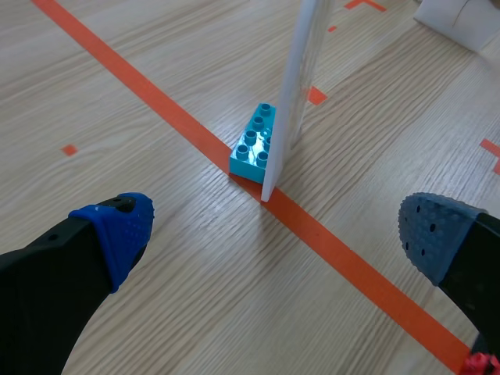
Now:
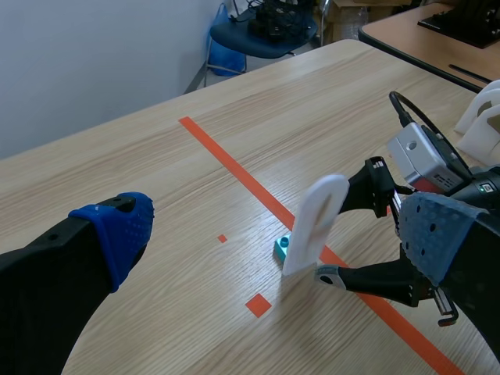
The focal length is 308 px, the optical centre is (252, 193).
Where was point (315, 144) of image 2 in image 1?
[223, 18]
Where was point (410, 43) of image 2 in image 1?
out of view
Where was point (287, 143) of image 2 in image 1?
[184, 18]
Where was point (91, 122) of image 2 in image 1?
out of view
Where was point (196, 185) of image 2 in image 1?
[36, 78]
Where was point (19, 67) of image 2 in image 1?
out of view
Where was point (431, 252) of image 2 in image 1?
on the gripper
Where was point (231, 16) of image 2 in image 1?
out of view
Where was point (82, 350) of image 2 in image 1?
out of view
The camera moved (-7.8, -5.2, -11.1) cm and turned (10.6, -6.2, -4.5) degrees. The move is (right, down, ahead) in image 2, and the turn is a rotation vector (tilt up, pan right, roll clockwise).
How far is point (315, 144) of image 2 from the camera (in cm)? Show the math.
Same point in image 1: (223, 18)
Lens distortion: small
With the camera's turn undone = (223, 18) rotated by (-10.6, 6.2, 4.5) degrees = (268, 87)
Shift in y = 87 - 144 = -57 px
Pixels from centre = 87 - 193 = -106 px
Depth = (focal length · move down - pixels from centre · move ahead) / shift = (308 · (-5.2) - (-106) · (-11.1)) / (-57) = (-1601.6 - 1176.6) / (-57) = -2778.2 / (-57) = 48.7 cm
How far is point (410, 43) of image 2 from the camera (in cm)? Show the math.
Same point in image 1: out of view, so can't triangulate
Estimated depth ≈ 72.8 cm
